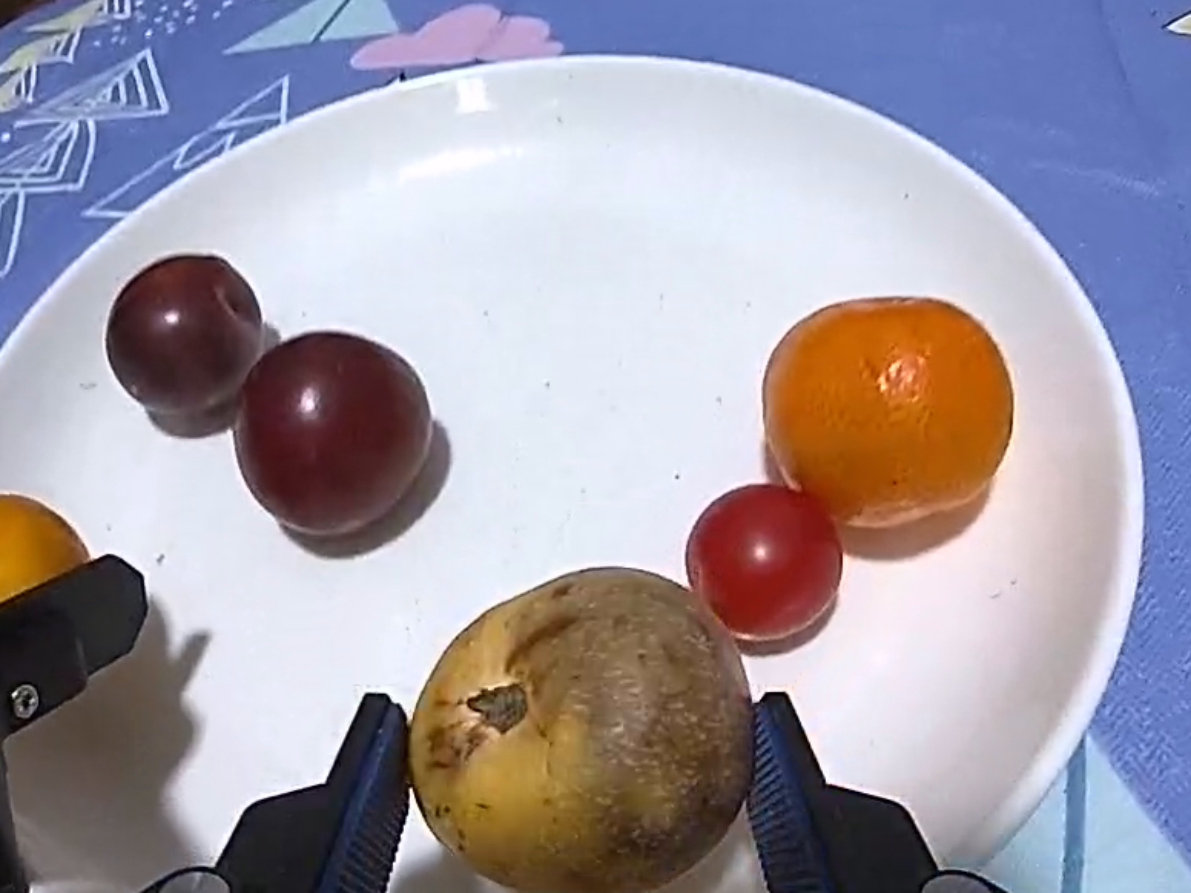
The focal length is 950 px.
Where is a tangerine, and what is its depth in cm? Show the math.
Pixel: (886, 410)
Edges: (882, 298), (897, 528)
Apparent size = sqrt((897 - 882)^2 + (528 - 298)^2) = 230 px
Actual size: about 4.0 cm
Depth = focal length * actual size / apparent size = 950 * 4.0 / 230 = 16.5 cm
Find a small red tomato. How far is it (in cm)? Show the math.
Pixel: (765, 556)
Edges: (718, 497), (820, 626)
Apparent size = sqrt((820 - 718)^2 + (626 - 497)^2) = 164 px
Actual size: about 2.8 cm
Depth = focal length * actual size / apparent size = 950 * 2.8 / 164 = 16.2 cm
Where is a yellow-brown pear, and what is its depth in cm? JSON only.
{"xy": [582, 731], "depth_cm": 10.4}
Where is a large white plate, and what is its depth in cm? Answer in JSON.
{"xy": [574, 152], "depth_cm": 25.7}
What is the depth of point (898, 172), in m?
0.22
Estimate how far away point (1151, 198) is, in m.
0.25
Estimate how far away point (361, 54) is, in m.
0.35
